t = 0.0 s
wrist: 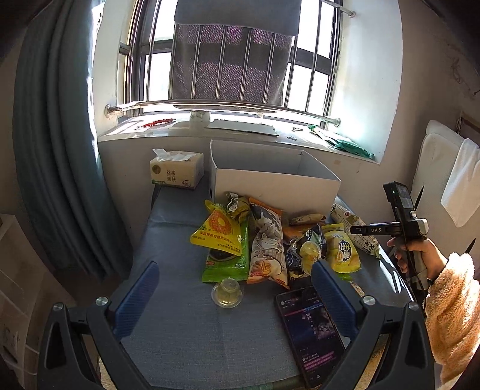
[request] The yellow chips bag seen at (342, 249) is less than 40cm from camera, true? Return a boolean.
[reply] True
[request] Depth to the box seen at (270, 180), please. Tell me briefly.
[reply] Looks like 36.5cm.
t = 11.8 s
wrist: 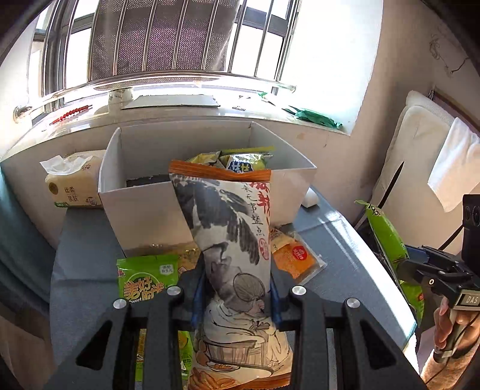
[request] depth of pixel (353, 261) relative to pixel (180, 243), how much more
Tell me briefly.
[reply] By about 5.0cm.
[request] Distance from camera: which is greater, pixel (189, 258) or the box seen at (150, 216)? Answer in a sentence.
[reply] Pixel (189, 258), it's more distant.
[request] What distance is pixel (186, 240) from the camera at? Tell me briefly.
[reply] Looks like 23.5cm.
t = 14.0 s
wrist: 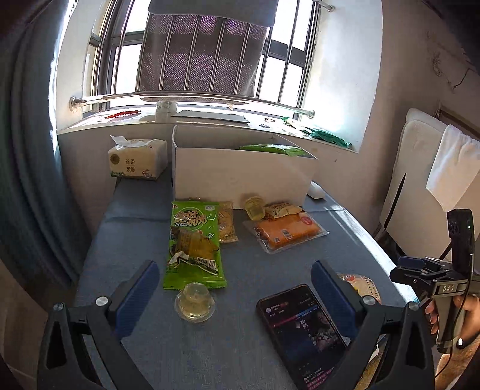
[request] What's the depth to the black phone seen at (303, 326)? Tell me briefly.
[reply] Approximately 17.1cm.
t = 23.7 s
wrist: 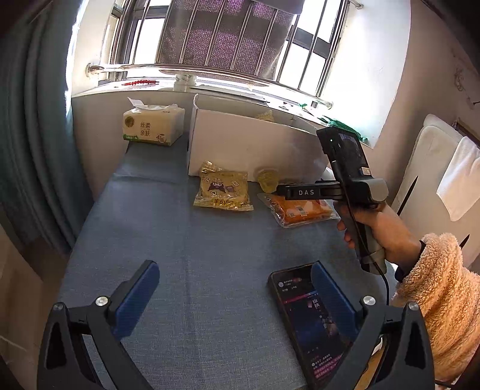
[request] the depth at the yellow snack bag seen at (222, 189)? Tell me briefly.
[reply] About 27.7cm.
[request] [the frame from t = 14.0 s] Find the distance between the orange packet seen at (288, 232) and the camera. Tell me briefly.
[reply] Depth: 30.9cm.
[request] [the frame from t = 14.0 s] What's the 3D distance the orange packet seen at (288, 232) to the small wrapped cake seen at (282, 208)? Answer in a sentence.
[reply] The distance is about 5.8cm.
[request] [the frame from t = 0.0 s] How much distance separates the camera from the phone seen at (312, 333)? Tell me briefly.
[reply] About 20.4cm from the camera.
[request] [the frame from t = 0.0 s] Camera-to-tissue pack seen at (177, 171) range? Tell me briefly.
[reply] About 46.6cm.
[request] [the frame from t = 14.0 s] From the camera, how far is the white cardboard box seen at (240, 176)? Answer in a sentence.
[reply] Its depth is about 32.4cm.
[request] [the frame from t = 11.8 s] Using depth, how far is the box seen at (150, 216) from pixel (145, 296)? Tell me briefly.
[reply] Best guess: 8.7cm.
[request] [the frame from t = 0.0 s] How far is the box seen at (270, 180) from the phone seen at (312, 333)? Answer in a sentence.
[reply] It's about 28.9cm.
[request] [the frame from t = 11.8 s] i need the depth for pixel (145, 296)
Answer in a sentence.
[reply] Its depth is about 16.4cm.
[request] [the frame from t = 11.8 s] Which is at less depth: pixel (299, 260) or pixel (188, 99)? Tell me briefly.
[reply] Closer: pixel (299, 260)
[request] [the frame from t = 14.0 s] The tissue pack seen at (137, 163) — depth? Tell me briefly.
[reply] Estimated at 37.6cm.
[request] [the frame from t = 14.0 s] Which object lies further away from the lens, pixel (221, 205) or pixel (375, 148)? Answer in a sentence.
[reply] The farther one is pixel (375, 148).
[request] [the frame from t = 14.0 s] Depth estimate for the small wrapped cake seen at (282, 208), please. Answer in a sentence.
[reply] The small wrapped cake seen at (282, 208) sits about 34.8cm away.
